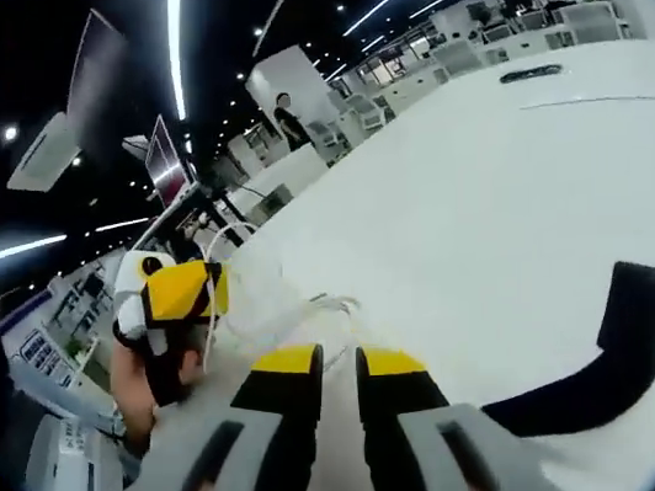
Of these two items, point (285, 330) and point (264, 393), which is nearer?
point (264, 393)

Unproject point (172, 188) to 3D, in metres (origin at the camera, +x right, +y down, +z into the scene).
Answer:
(-0.487, -0.172, 0.700)

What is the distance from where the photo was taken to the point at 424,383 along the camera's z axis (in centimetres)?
7.9

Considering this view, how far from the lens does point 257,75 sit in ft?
12.573

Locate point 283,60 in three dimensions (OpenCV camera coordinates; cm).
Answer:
(-84.4, -336.6, 384.7)

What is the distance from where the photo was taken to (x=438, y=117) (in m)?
0.415

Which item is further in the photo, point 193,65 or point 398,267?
point 193,65

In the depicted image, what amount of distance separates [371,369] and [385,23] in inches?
257.53

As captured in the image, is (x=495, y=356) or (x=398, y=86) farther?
(x=398, y=86)

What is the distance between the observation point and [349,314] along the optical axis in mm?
167

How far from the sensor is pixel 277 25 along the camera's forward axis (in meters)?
3.030

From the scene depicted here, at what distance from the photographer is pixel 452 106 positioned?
42.7cm

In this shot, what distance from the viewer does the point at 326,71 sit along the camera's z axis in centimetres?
455.4

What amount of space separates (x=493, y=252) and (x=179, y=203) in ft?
2.287

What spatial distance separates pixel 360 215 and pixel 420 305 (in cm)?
16.1

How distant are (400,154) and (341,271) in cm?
24.0

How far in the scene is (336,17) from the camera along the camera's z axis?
3585 millimetres
